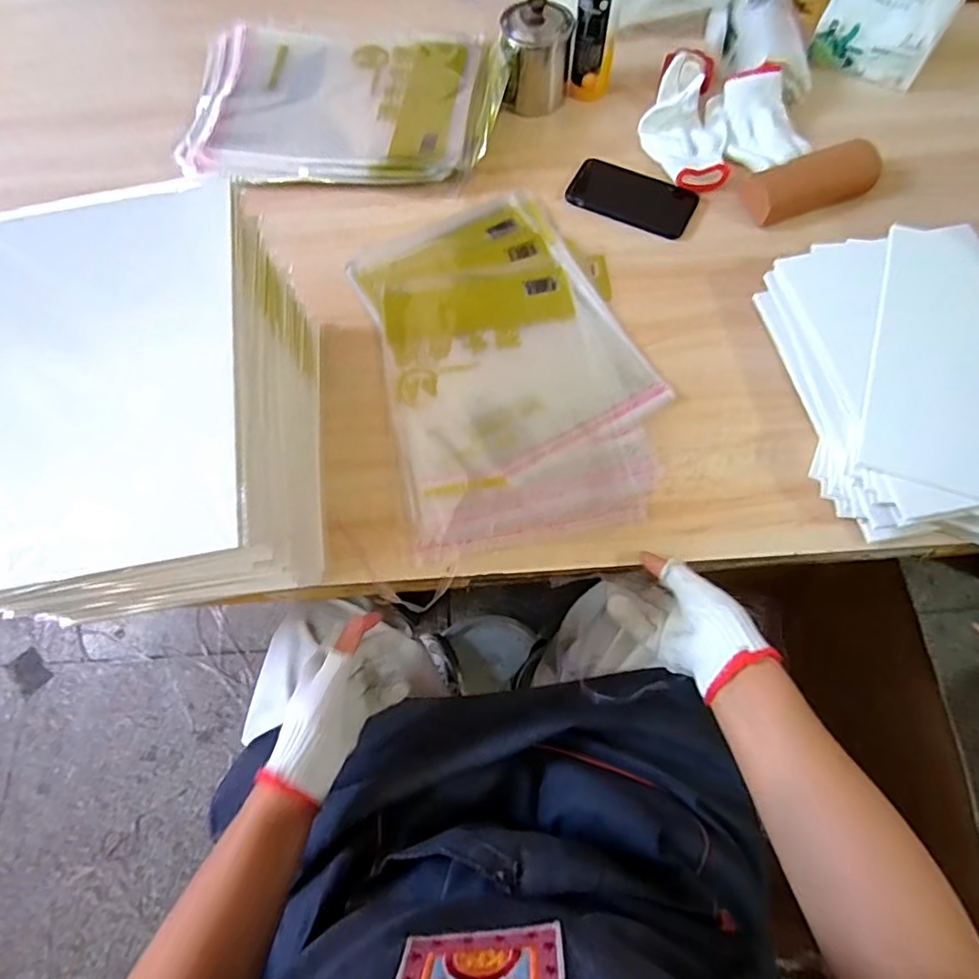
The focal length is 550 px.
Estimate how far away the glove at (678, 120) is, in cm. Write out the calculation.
Edge pixels: (677, 50), (700, 193)
Physical size ≈ 18.4 cm
Size in pixels = √((700 − 677)² + (193 − 50)²) = 145 px
Distance = focal length × physical size / size in pixels = 550 × 18.4 / 145 = 69.8 cm
